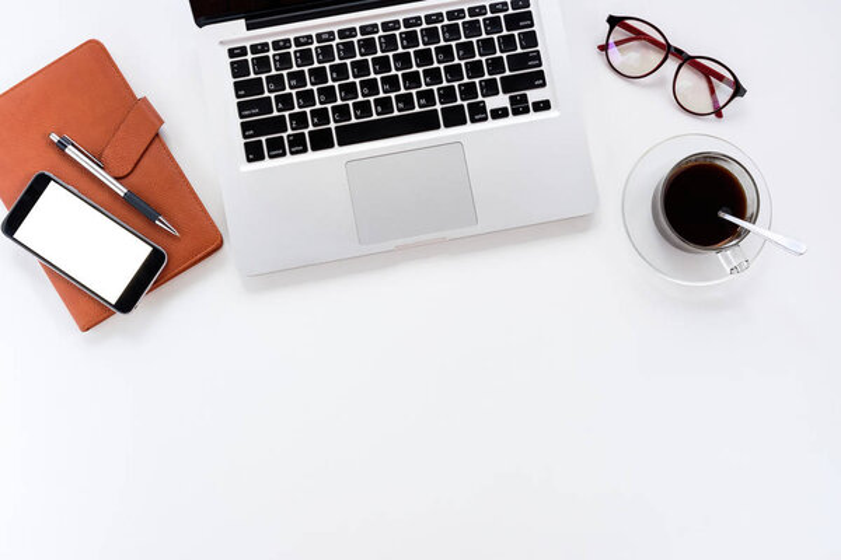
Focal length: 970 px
Would you mind estimating how wide the glasses lens seen at (635, 48) is? Round it. Spell it out. five centimetres
the white saucer broader than 9 centimetres yes
Can you measure the silver pen seen at (110, 179) to the glasses lens seen at (635, 48)? Round it. Spell it out. fifty centimetres
